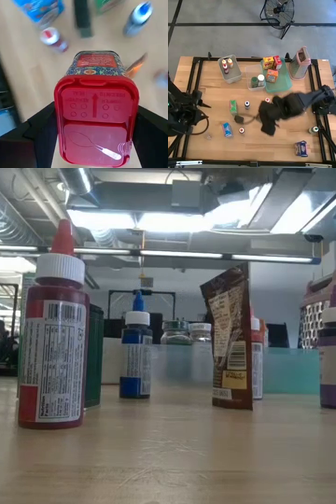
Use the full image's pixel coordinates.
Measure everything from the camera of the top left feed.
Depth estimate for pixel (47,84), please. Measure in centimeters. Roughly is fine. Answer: Around 38 cm.
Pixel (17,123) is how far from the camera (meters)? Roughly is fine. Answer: Around 0.39 m.
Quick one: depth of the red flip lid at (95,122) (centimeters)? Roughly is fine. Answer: Around 9 cm.
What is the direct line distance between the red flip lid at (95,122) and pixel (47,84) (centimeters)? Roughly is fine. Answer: Around 31 cm.
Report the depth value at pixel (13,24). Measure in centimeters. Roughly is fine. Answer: Around 39 cm.
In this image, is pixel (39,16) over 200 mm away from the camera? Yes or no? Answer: Yes.
